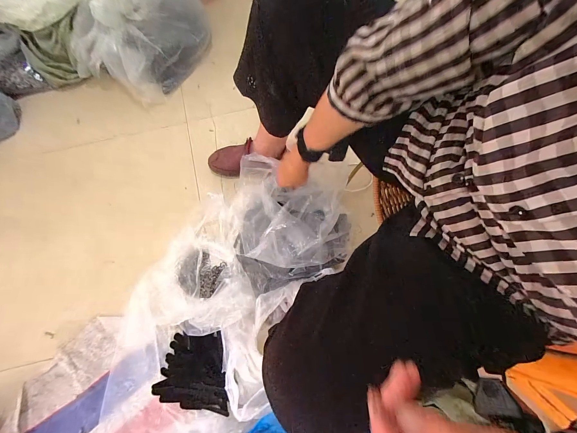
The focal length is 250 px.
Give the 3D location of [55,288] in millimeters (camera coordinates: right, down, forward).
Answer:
(-657, 204, 711)

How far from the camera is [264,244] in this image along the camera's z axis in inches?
22.37

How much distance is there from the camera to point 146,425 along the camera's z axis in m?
0.59

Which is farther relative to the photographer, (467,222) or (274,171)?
(274,171)

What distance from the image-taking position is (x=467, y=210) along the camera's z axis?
0.28 m

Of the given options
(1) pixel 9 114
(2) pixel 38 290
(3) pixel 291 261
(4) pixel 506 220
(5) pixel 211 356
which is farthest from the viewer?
(1) pixel 9 114

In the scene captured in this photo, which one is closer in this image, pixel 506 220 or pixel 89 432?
pixel 506 220

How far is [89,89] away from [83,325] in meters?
0.74

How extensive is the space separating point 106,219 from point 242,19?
87.3cm

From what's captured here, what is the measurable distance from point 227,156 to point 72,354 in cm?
64.4

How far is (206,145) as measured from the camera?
0.81 meters

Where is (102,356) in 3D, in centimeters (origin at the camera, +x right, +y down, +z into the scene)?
(-47.6, 35.8, 64.6)

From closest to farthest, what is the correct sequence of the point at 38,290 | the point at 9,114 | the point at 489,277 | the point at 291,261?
the point at 489,277 < the point at 291,261 < the point at 38,290 < the point at 9,114

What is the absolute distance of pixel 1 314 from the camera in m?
0.68

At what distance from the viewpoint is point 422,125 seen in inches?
13.43

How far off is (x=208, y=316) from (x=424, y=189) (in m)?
0.54

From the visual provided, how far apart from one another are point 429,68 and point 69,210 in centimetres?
91.8

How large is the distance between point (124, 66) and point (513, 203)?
97.9 cm

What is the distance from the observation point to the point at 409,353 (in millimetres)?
294

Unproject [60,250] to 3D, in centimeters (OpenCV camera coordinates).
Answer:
(-65.5, 9.8, 72.4)

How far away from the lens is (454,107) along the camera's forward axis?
0.31m

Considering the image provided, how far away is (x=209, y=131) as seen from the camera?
819mm

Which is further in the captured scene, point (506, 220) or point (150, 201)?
point (150, 201)
